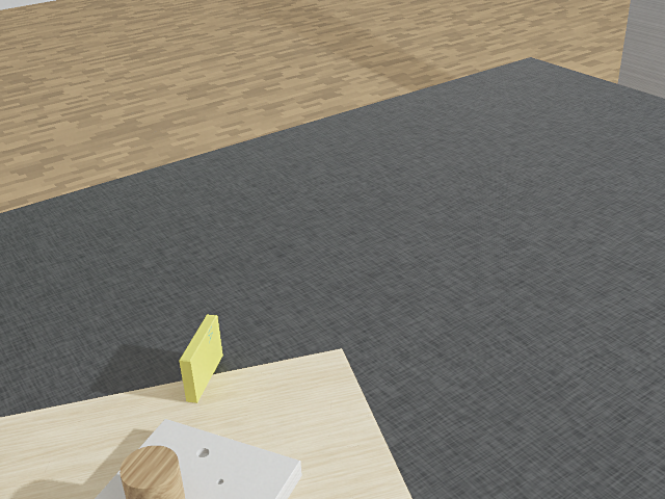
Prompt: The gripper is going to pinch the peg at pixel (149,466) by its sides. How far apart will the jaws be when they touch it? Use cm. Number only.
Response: 3.6

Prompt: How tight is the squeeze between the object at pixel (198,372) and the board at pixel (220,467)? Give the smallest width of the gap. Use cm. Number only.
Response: 3.4

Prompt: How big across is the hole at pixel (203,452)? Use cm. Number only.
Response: 0.9

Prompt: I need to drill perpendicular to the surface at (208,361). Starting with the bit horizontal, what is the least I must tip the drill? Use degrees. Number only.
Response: 0

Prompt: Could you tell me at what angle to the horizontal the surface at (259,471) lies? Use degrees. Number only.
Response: 0

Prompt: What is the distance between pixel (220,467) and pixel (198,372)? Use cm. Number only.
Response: 9.6

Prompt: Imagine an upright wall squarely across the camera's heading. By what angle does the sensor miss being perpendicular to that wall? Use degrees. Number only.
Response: 59

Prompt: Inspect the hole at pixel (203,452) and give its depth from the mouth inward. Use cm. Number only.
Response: 0.5

